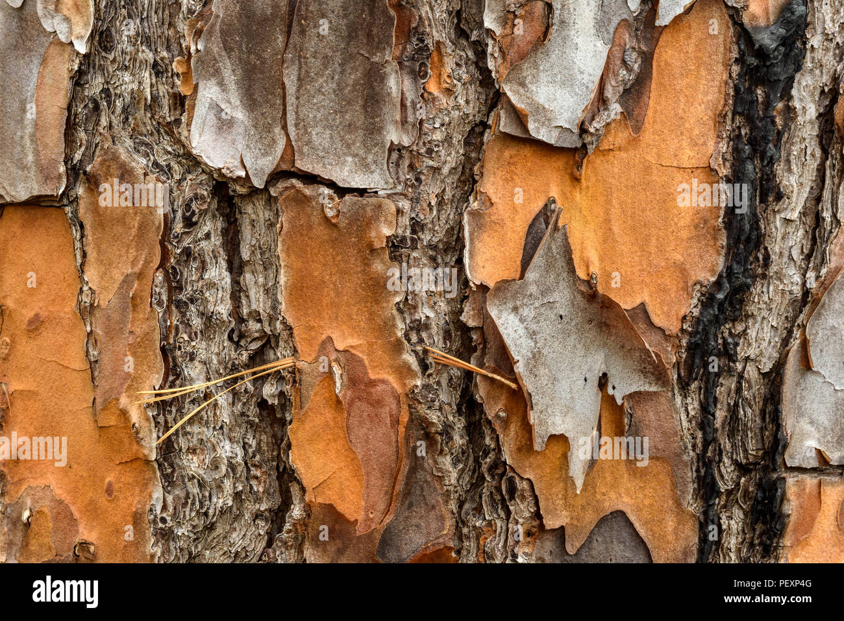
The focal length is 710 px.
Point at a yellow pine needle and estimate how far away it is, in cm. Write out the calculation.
Location: (213, 381)
Edges: (139, 401), (293, 359)
Span in the image = sqrt((293 - 139)**2 + (401 - 359)**2) = 160 px
True span ~ 7.6 cm
Distance = focal length * true span / span in the image = 710 * 7.6 / 160 = 33.7 cm
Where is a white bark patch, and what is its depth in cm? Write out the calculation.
Location: (568, 346)
Edges: (537, 250), (581, 485)
Span in the image = sqrt((581 - 537)**2 + (485 - 250)**2) = 239 px
True span ~ 11.2 cm
Distance = focal length * true span / span in the image = 710 * 11.2 / 239 = 33.3 cm
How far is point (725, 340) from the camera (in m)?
0.339
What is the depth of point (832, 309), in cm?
33.7
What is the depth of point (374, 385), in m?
0.334
